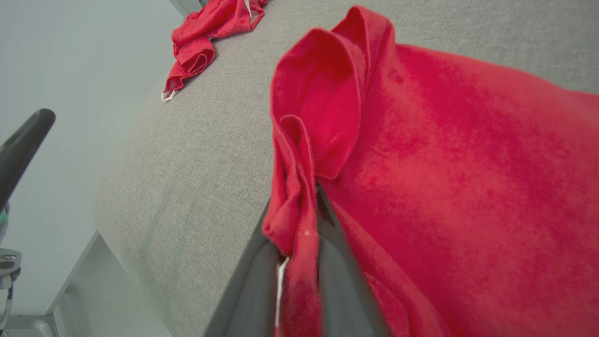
Operator: Between the point at (28, 5) and the point at (220, 109), what's closest to the camera? Tell me briefly.
Robot: Closer: the point at (220, 109)
Operator: Quick one: depth of the point at (60, 274)? No need to be exact. Tell me briefly.
Robot: 26 inches from the camera.
Operator: Would you say the point at (178, 167) lies more than 8 inches from where the camera is?
Robot: yes
Operator: Which of the point at (173, 177) and the point at (178, 19) is at the greater distance from the camera? Tell me briefly.
Robot: the point at (178, 19)
Operator: Distance, the point at (178, 19) to the point at (173, 177)? No need to be exact. Tell me briefly.
Robot: Estimated: 36 inches.
